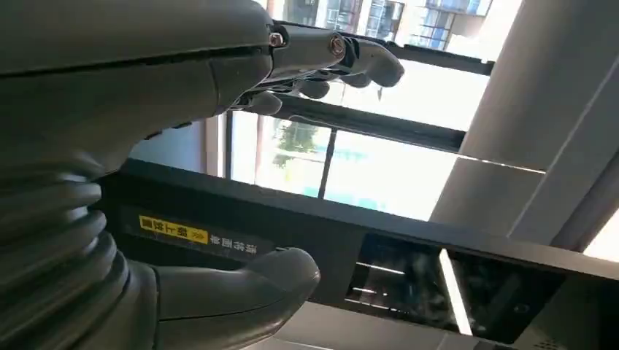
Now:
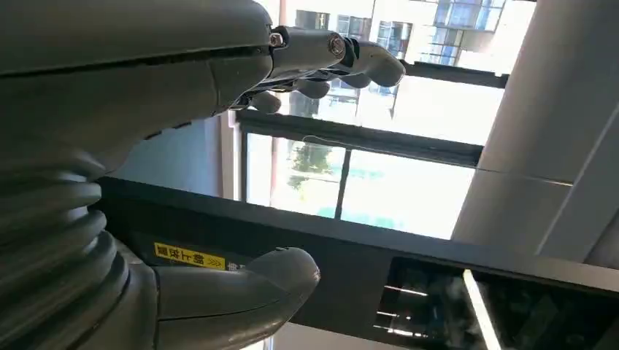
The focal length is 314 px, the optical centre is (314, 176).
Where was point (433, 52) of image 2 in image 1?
[424, 34]
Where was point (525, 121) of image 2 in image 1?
[506, 109]
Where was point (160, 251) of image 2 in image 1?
[145, 223]
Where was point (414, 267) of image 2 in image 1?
[385, 243]
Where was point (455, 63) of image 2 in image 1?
[444, 47]
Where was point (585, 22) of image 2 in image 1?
[570, 13]
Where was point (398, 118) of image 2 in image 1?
[385, 101]
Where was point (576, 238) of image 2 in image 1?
[545, 222]
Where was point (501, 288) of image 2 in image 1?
[462, 264]
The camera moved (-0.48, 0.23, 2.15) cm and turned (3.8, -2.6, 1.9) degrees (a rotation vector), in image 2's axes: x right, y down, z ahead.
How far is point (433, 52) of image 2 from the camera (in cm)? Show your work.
In image 1: (424, 34)
Lens distortion: small
Without the rotation = (424, 34) rotated by (-3.8, 2.6, -1.9) degrees = (433, 53)
Shift in y = 53 − 52 = 1 px, too small to triangulate
Estimated depth ≈ 199.6 cm
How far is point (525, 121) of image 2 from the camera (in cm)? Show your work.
In image 1: (506, 109)
Lens distortion: small
Without the rotation = (506, 109) rotated by (-3.8, 2.6, -1.9) degrees = (521, 122)
Shift in x = 521 − 525 = -4 px, too small to triangulate
Estimated depth ≈ 185.9 cm
